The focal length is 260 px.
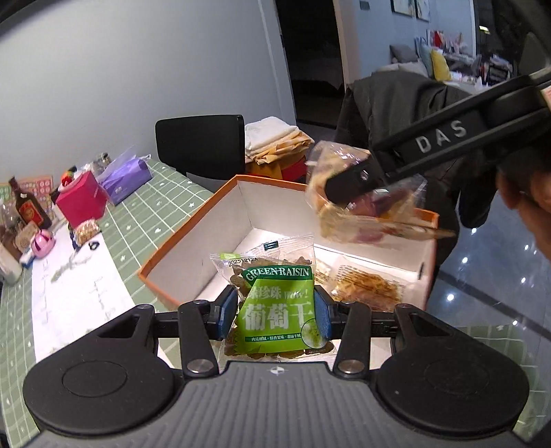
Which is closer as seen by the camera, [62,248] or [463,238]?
[62,248]

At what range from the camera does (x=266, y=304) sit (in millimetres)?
128

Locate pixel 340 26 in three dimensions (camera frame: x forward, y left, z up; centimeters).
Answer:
(160.8, -54.2, 170.0)

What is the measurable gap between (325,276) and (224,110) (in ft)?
3.444

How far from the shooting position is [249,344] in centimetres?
11.8

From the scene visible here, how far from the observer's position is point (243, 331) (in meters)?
0.120

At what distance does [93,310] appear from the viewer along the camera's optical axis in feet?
1.253

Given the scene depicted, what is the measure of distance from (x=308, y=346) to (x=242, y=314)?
1.45 inches

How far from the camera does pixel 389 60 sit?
2.059 metres

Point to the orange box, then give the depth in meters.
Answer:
[186, 238], 0.329 meters

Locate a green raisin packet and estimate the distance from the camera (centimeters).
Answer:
[279, 310], 12.7 centimeters

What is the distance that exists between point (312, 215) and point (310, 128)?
2.469 meters

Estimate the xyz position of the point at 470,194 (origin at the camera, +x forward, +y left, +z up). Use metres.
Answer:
(0.630, -0.608, 0.112)

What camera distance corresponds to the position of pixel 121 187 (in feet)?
2.095

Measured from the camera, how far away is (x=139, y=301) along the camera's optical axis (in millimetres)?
386

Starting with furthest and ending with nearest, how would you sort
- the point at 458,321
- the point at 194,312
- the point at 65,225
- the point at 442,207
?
the point at 458,321
the point at 65,225
the point at 442,207
the point at 194,312

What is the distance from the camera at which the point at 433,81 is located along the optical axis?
508 millimetres

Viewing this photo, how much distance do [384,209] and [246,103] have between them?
122.7cm
